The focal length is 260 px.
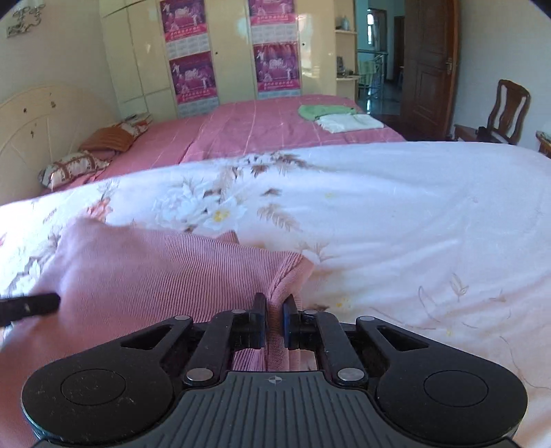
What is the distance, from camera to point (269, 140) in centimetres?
100.2

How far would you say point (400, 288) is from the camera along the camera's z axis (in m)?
0.172

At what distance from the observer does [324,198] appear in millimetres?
257

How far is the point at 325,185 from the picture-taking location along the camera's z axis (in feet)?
0.892

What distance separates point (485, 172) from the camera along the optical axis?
0.273 metres

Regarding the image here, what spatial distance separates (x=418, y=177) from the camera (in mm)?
270

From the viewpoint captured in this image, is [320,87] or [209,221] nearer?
[209,221]

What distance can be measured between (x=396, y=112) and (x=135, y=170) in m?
3.425

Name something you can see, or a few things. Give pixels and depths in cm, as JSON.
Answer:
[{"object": "pink garment", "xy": [165, 276], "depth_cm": 14.5}]

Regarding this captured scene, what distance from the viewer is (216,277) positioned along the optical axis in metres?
0.144

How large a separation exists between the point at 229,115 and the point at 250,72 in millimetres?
886

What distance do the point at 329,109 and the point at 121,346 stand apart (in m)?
1.434

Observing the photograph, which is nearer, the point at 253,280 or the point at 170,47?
the point at 253,280

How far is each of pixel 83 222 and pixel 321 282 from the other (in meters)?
0.213

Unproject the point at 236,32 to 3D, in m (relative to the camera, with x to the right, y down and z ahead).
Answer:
(-0.337, -1.719, 1.633)

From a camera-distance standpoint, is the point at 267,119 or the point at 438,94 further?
the point at 438,94

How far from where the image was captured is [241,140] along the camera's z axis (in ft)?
3.365

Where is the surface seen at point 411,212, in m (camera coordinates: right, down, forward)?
(0.133, -0.025, 0.229)
